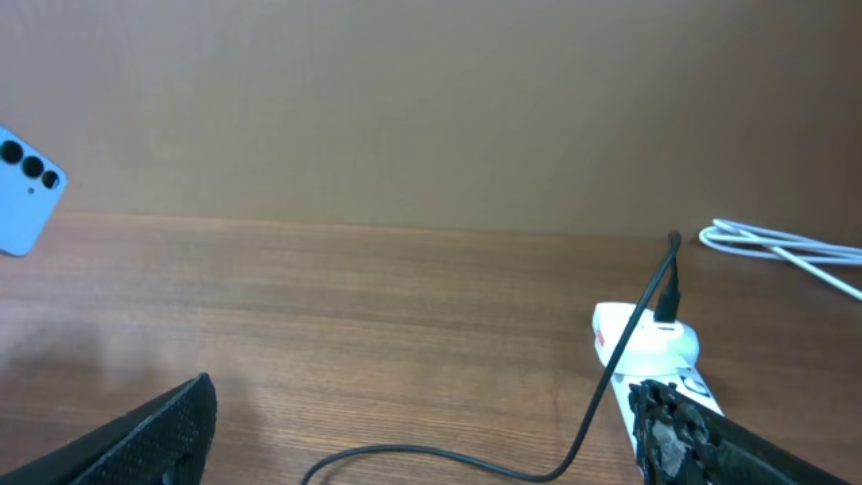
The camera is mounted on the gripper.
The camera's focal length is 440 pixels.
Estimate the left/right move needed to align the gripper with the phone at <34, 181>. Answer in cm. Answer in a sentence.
The lateral offset of the phone at <34, 181> from the gripper fingertips is 26.6 centimeters to the left.
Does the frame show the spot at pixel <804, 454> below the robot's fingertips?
Yes.
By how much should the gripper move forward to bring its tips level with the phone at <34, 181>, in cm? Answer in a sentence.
The approach-axis offset between the TCP and the phone at <34, 181> is 20.8 centimeters.
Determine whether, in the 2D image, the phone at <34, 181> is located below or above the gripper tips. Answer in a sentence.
In the 2D image, the phone at <34, 181> is above the gripper tips.
